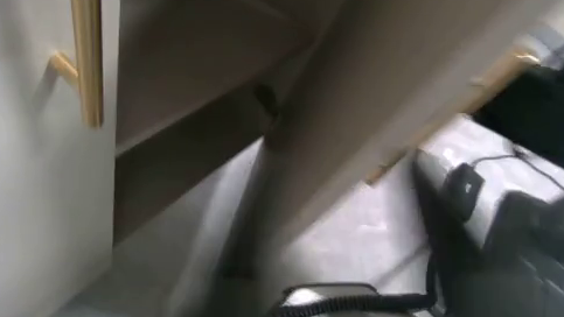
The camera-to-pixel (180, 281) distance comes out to 0.691 metres.
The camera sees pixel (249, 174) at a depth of 0.868 metres.
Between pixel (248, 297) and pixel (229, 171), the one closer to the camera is pixel (248, 297).
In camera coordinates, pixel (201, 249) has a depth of 0.737 metres.
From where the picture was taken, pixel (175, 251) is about 0.724 metres away.
